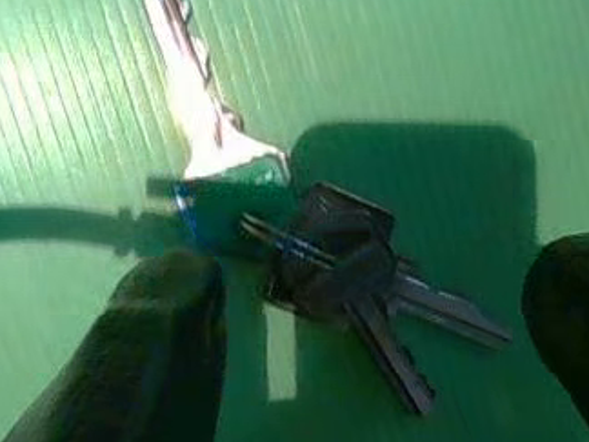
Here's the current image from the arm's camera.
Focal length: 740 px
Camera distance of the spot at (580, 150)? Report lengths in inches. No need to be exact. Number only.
6

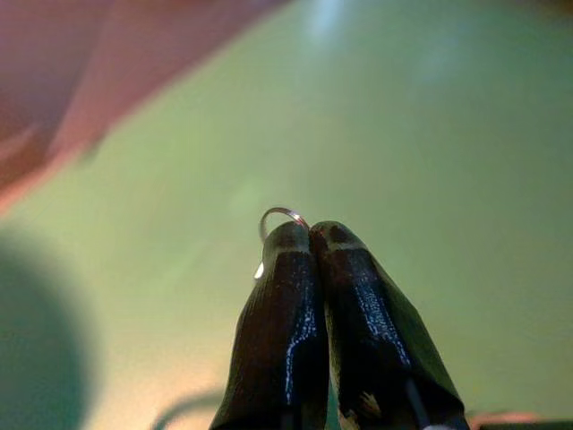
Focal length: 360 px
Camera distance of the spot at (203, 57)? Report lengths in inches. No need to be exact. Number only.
10

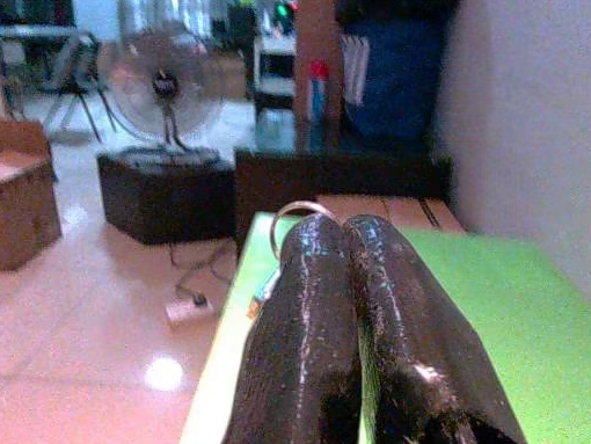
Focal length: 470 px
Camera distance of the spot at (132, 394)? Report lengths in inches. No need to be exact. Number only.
42

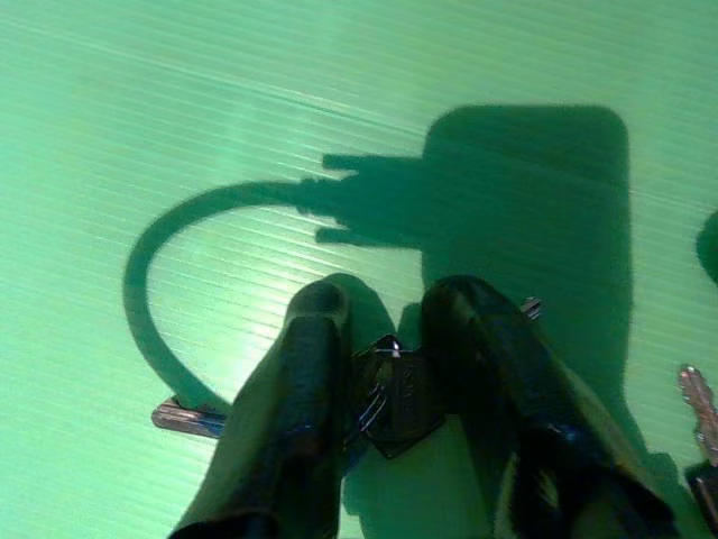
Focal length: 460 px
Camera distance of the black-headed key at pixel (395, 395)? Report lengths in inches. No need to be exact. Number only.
4

